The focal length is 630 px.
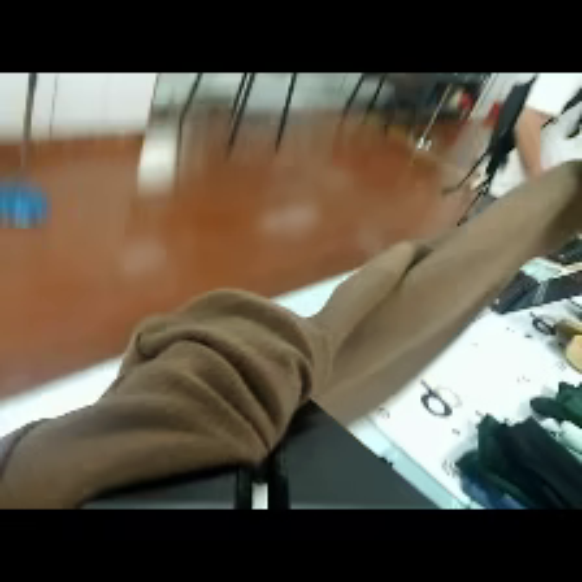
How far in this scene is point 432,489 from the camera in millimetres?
1033

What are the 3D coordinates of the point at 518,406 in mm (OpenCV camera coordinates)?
(517, 221, 1306)

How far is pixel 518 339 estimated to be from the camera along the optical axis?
153.8 centimetres

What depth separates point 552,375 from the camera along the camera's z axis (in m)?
1.451

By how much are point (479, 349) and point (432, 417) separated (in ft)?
1.078

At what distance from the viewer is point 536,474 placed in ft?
3.544

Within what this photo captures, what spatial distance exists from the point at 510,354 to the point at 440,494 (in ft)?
1.820

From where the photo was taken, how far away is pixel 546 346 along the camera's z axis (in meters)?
1.553

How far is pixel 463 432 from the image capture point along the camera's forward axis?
3.868ft

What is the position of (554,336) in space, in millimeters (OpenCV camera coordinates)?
(730, 91, 1608)

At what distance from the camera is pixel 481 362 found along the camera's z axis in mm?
1400

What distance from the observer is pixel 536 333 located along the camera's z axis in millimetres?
1592

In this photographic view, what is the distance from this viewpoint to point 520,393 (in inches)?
53.09

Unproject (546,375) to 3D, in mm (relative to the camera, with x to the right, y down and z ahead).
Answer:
(637, 172, 1443)
